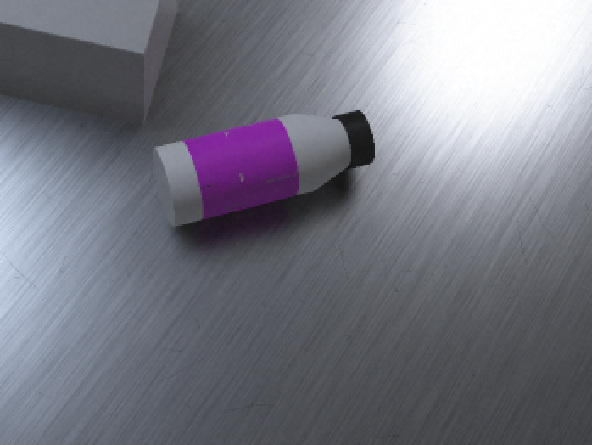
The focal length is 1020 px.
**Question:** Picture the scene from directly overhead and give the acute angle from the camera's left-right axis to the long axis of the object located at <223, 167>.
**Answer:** 19 deg

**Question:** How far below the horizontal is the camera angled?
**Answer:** 64 deg

